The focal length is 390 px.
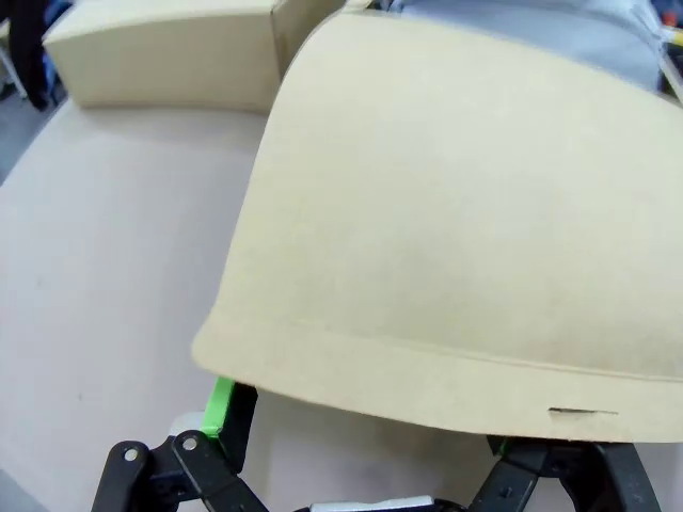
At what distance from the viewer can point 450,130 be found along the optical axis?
0.454ft

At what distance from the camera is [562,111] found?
0.463 ft

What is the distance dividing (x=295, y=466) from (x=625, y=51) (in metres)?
0.32

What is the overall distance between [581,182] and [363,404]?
11.2 cm

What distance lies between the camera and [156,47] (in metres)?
0.23

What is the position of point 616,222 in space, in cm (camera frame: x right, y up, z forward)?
(10.1, 1.4, 11.7)

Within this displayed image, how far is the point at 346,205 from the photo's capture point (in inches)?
5.09

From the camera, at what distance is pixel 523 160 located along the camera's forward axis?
13.0 cm

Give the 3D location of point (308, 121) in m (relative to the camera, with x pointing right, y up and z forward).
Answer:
(-0.013, 0.056, 0.146)

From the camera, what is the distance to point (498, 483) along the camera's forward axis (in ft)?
0.23

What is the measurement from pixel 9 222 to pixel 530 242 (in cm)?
37.1

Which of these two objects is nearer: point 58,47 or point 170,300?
point 170,300

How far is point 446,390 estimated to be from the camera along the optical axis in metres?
0.10

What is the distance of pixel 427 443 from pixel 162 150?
26.3cm

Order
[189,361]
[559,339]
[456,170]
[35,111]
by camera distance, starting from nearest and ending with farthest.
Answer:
[559,339] → [456,170] → [189,361] → [35,111]

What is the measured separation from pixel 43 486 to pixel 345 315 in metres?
0.21

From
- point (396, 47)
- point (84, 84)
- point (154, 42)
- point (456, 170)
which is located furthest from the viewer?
point (84, 84)

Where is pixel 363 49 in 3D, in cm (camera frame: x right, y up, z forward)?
(1.0, 9.9, 16.3)

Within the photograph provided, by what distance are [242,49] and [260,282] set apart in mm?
185

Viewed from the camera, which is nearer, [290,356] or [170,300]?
[290,356]

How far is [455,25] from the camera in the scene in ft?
0.70

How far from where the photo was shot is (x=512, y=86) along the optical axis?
14.8 cm

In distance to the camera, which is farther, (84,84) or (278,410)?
(84,84)
